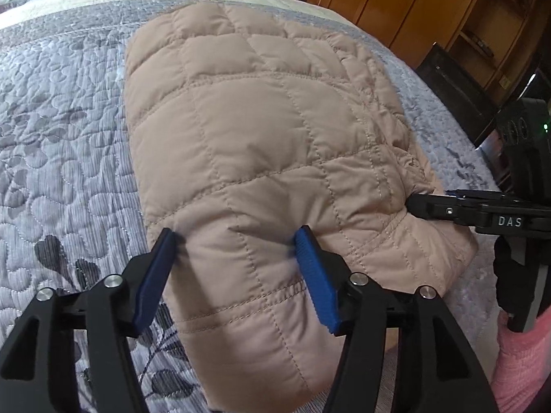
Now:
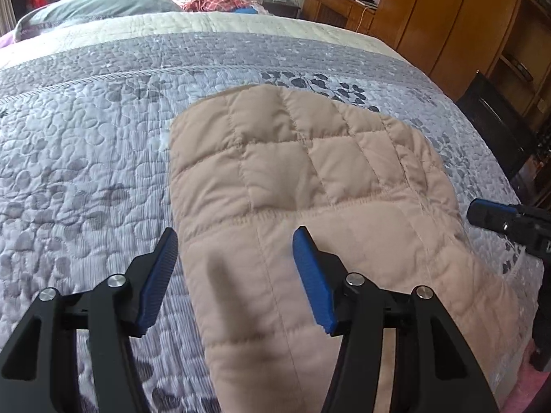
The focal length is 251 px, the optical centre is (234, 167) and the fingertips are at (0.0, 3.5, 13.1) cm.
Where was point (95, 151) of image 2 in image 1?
[58, 86]
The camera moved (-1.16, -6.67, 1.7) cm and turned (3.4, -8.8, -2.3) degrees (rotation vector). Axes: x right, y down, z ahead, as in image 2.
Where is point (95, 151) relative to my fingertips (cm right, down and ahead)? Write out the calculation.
Same point in image 1: (58, 86)
Lens distortion: too large to triangulate
Depth by eye ~ 23.1 cm
Right of the camera ~ -14.4 cm
Down from the camera ~ -1.6 cm
From the fingertips = (right, down, depth) - fingertips = (-14.4, -1.6, 23.1) - (0.0, 3.5, 13.1) = (-14.4, -5.1, 10.0) cm
Is that point where the fingertips would close? no
